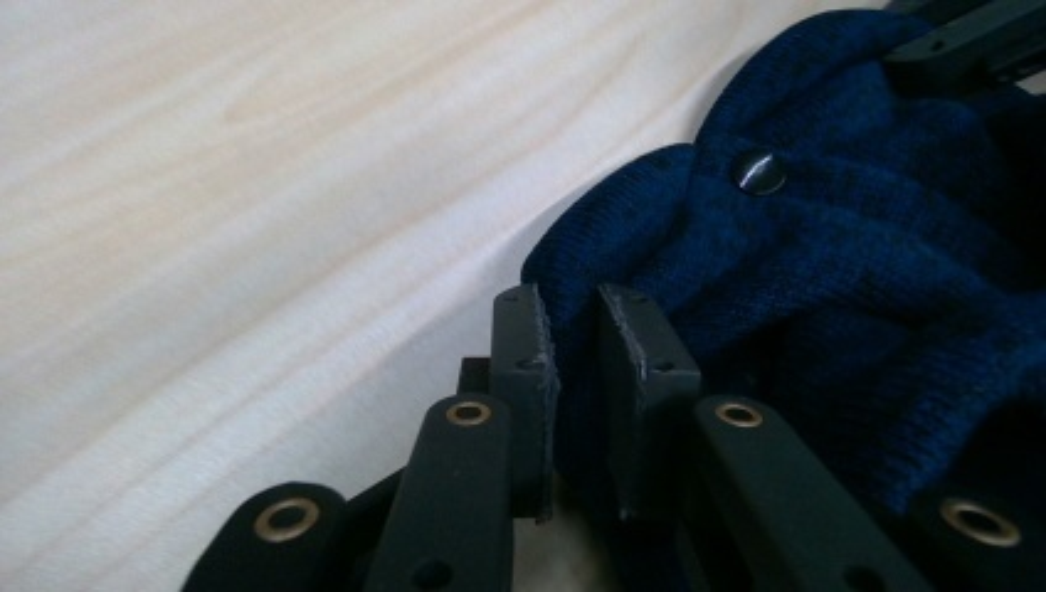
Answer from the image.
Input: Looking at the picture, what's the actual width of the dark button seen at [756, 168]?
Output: About 0.4 inches, judging by the image.
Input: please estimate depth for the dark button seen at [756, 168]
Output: I'd say 4.5 inches.
